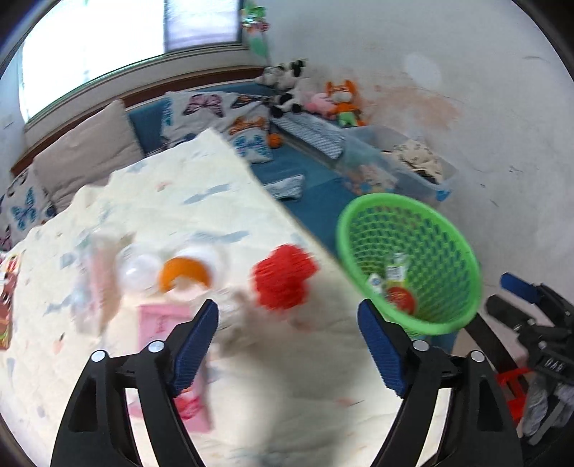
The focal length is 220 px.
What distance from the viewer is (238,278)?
0.254 metres

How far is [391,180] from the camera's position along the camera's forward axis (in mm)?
682

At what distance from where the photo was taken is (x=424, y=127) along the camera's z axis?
2.291ft

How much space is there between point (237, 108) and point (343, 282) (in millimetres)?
1094

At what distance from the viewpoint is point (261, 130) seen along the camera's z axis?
1073 mm

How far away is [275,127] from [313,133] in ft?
0.998

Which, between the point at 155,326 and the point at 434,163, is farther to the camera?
the point at 434,163

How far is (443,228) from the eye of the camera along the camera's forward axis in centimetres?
34.9

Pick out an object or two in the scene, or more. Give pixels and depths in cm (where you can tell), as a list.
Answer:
- pink packet [161, 320]: 18.4 cm
- red foam net [283, 277]
- white quilt [179, 216]: 31.9 cm
- clear cup [140, 269]
- orange peel [183, 273]: 20.6 cm

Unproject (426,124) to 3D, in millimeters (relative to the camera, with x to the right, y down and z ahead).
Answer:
(582, -498, 680)

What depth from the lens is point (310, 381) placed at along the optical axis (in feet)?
0.599

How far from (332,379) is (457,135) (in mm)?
926

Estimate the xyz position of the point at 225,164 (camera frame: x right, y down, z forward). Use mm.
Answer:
(-119, -157, 405)

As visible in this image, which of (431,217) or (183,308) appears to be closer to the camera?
(183,308)

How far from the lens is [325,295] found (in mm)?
244

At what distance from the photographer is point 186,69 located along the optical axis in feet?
3.941

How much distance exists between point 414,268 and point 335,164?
68.1 cm

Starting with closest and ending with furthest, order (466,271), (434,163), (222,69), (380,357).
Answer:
(380,357)
(466,271)
(434,163)
(222,69)
